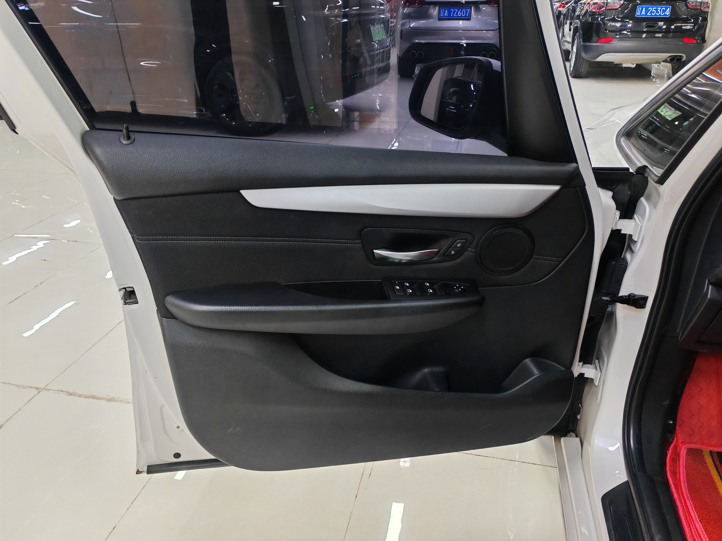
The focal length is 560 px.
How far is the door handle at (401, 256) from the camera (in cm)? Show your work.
Edges: (373, 253), (437, 253)
Physical size ~ 11.2 cm
Size in pixels = 437 - 373 = 64 px
Depth = focal length * physical size / size in pixels = 560 * 11.2 / 64 = 98.0 cm
